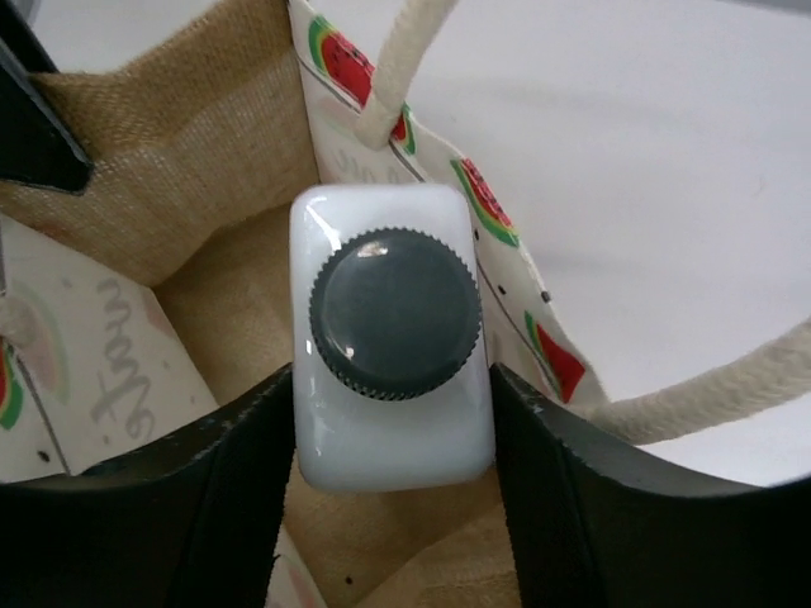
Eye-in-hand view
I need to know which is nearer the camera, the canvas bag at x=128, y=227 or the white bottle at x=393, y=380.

Should be the white bottle.

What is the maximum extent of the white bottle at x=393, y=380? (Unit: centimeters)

That's around 7.4 centimeters.

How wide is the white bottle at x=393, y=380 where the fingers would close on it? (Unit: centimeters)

Looks like 4.4 centimeters.

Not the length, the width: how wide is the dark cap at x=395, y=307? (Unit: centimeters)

Close to 3.5 centimeters.

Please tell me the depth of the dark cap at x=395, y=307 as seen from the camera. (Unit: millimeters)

Maybe 102 millimeters.

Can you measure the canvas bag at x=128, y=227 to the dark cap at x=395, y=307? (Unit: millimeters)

It comes to 139 millimeters.

